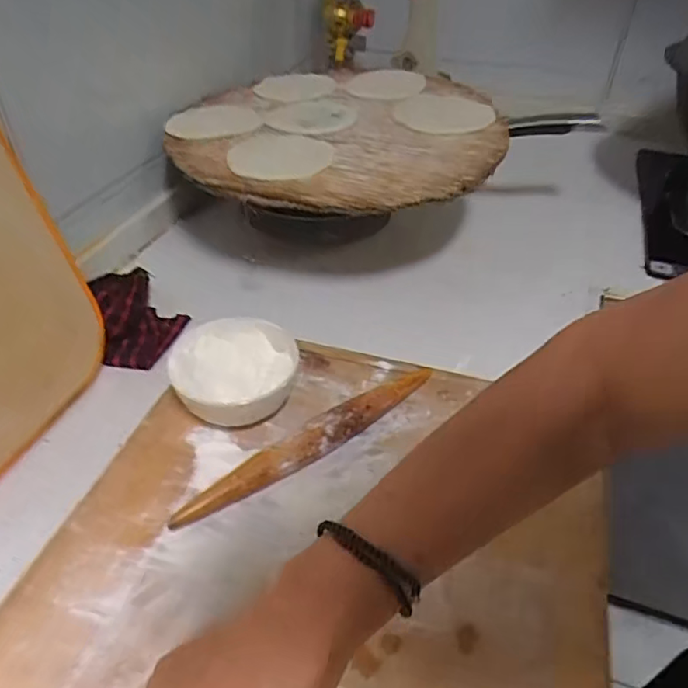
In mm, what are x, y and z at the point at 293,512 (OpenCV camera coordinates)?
(-38, 129, 446)

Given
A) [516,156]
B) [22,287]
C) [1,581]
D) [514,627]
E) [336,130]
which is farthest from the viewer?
[516,156]

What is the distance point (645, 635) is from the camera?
1.145 meters

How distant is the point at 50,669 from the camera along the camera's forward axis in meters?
0.366

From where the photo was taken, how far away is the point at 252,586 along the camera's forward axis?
0.401 m

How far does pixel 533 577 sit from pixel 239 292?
48.9 cm

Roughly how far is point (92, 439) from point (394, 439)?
28.2cm

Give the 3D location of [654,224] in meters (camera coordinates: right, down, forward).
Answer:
(0.444, -0.171, 0.831)

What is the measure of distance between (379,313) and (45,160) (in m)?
0.480

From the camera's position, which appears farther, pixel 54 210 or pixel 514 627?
pixel 54 210

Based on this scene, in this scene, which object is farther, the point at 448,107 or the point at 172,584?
the point at 448,107

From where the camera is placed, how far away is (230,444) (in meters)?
0.496

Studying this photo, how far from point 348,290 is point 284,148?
19.8 centimetres

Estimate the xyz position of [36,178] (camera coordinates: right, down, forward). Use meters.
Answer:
(-0.409, -0.221, 0.774)

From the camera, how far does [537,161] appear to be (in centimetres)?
84.6

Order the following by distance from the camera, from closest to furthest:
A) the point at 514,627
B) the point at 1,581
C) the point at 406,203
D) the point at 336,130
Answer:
the point at 514,627 → the point at 1,581 → the point at 406,203 → the point at 336,130

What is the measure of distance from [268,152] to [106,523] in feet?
1.647

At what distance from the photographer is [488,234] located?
1002mm

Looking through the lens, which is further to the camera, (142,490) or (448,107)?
(448,107)

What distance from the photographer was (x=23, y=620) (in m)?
0.385

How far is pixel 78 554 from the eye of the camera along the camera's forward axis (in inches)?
16.53

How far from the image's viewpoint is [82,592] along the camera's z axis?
39.9 centimetres

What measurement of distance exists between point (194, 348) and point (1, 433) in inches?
6.92
